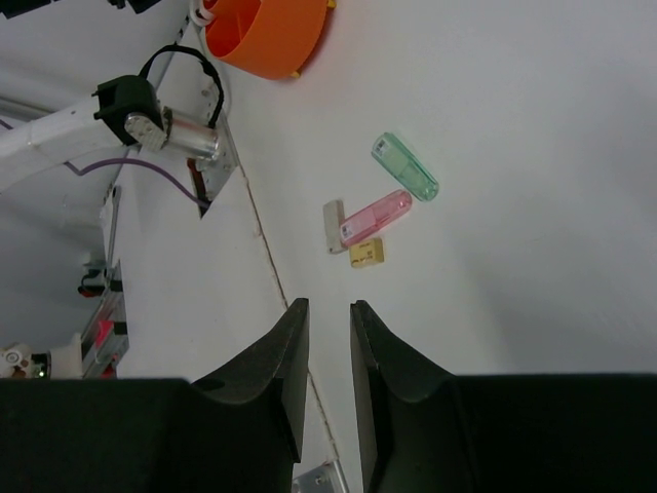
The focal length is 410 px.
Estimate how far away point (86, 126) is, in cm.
53.6
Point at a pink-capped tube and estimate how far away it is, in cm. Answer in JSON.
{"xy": [359, 226], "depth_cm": 39.5}
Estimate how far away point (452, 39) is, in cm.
35.2
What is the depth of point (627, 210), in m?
0.248
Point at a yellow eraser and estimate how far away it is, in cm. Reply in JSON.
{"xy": [365, 254], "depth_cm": 38.8}
